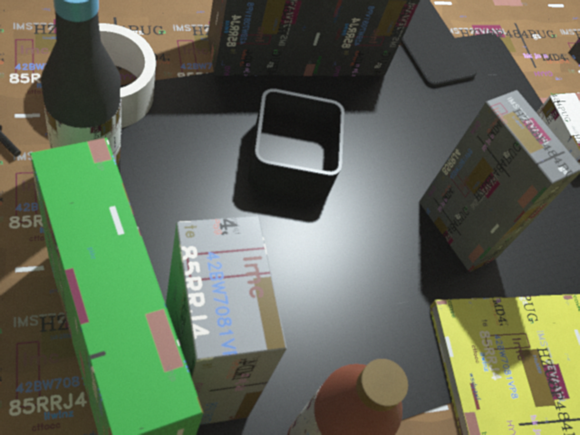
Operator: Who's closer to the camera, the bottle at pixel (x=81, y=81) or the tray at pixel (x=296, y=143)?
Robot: the bottle
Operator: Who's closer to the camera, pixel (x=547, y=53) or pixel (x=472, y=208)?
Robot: pixel (x=472, y=208)
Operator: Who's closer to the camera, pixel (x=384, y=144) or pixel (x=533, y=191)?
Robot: pixel (x=533, y=191)
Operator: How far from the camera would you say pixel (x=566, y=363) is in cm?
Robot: roughly 65.4 cm
